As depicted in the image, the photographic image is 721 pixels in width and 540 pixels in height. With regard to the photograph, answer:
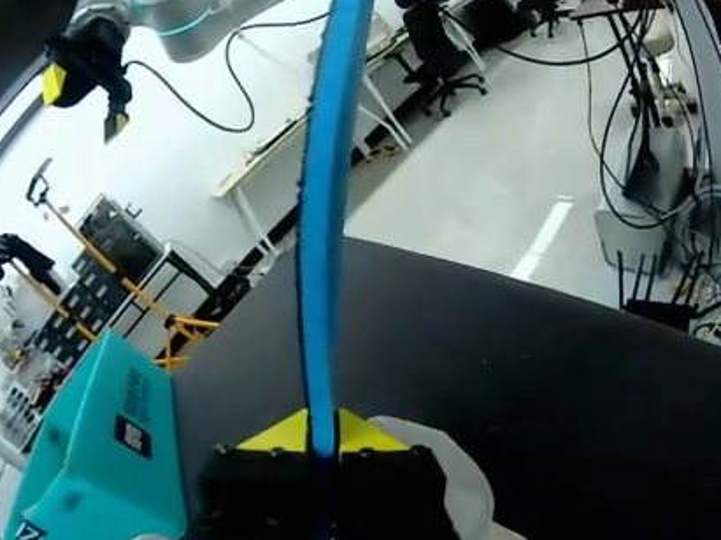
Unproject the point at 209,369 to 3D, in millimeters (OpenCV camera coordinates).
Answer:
(-243, 162, 551)

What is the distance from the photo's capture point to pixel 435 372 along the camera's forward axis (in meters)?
0.29

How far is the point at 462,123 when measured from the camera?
2671 mm

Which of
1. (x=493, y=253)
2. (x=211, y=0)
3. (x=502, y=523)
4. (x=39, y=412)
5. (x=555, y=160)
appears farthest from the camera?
(x=39, y=412)

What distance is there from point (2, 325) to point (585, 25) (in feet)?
20.77

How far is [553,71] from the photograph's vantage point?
2.37 m

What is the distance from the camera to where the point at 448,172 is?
2.24 meters

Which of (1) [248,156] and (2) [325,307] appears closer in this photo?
(2) [325,307]

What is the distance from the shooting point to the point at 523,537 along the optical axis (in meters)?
0.15

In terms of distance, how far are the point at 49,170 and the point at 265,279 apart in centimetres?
280.5

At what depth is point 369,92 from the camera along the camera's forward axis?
296.7cm

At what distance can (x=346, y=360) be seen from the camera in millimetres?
371

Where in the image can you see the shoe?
[460, 483]

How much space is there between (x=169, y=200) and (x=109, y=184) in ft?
1.75

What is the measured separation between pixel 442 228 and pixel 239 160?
1.89 meters

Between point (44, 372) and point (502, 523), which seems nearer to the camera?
point (502, 523)

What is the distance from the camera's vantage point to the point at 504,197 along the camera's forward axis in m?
1.72

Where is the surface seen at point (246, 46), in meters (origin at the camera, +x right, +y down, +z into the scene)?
(-0.927, -1.954, 2.672)

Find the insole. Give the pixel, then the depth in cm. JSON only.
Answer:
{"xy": [328, 132], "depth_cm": 6.5}
